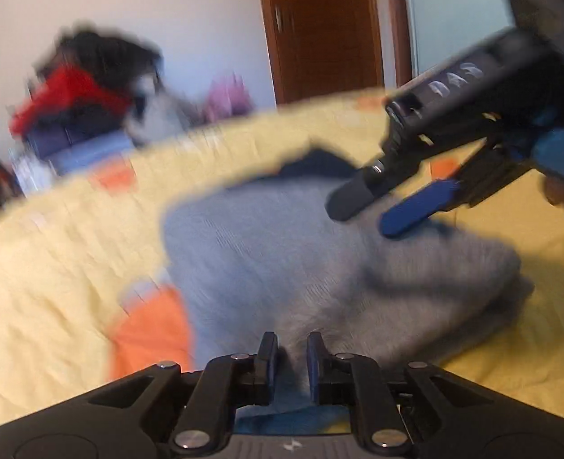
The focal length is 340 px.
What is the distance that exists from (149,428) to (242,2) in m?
2.564

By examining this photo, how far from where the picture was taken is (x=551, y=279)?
0.644ft

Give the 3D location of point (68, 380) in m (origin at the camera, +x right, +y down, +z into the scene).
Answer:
(-0.152, 0.101, 0.184)

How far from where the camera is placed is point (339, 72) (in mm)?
2387

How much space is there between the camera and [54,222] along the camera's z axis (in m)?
0.424

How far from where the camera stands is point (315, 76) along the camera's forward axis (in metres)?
2.355

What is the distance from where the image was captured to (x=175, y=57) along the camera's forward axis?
2049 millimetres

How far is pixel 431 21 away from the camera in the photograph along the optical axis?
110.6cm

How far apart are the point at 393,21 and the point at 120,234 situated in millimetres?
1481

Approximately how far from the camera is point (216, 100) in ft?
6.496

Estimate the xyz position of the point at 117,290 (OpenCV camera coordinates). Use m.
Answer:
(-0.144, 0.051, 0.265)

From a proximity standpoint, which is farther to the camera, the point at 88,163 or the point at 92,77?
the point at 92,77

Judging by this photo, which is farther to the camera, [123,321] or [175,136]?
[175,136]

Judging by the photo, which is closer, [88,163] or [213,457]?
[213,457]

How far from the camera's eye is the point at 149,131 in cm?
169.1

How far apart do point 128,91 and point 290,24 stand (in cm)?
124.9

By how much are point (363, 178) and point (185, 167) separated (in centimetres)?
42.2

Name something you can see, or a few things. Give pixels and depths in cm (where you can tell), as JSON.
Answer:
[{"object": "yellow bedspread", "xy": [49, 275], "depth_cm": 30.2}, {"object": "wooden door", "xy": [322, 24], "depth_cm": 218.2}, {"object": "folded grey knit garment", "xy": [340, 275]}]
